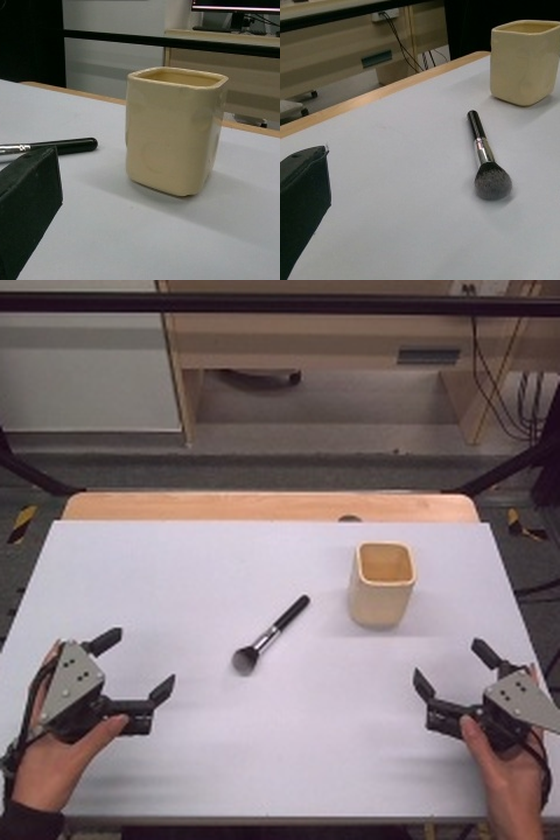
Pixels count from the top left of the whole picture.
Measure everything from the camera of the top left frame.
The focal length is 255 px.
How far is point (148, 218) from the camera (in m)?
0.216
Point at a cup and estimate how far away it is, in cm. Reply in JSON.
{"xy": [174, 130], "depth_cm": 21.2}
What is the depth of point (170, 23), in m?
1.469
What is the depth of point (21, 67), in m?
1.406
